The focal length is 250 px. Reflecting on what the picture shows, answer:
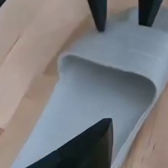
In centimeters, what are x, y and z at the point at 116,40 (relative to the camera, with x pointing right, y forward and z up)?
(3.0, 23.4, 4.1)

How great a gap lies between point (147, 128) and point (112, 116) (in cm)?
4.0

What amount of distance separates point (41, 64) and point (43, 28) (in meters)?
0.058

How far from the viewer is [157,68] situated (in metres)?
0.212

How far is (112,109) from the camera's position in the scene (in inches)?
9.33

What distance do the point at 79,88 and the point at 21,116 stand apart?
0.068 meters

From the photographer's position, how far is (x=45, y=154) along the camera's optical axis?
23.6cm

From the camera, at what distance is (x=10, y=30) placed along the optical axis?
348mm

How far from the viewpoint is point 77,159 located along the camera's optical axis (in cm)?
7.0

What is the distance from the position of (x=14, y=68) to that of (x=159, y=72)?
0.175m

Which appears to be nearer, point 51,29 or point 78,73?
point 78,73

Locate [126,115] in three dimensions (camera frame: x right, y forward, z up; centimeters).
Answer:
(4.0, 23.0, -2.9)

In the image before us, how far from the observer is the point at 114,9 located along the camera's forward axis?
0.343 metres

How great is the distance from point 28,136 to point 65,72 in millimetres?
71

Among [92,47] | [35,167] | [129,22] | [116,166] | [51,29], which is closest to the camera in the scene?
[35,167]

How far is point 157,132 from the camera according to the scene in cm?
23.8

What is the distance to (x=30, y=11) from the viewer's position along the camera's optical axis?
1.191 ft

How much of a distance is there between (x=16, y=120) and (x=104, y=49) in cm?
11.8

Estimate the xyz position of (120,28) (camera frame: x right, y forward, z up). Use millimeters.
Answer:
(37, 248, 55)

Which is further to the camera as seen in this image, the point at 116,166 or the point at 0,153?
the point at 0,153

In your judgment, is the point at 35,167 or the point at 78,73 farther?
the point at 78,73

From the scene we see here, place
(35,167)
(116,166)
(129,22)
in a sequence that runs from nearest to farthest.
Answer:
(35,167) < (116,166) < (129,22)

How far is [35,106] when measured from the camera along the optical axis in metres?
0.279
